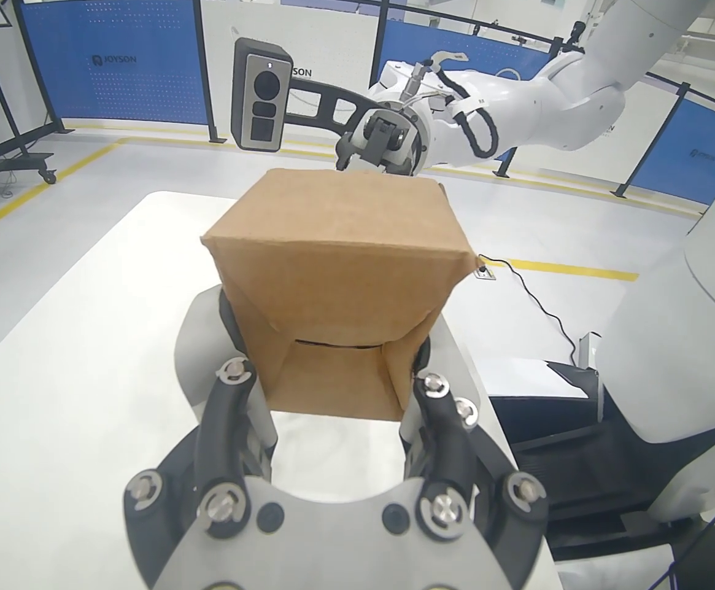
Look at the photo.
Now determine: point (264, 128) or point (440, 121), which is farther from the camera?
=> point (440, 121)
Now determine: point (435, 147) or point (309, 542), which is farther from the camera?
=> point (435, 147)
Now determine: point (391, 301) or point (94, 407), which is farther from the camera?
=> point (94, 407)
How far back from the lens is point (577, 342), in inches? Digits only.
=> 57.0
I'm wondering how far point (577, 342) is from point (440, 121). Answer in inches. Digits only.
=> 62.1
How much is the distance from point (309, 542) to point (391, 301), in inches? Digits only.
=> 2.5
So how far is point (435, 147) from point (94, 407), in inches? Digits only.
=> 17.0
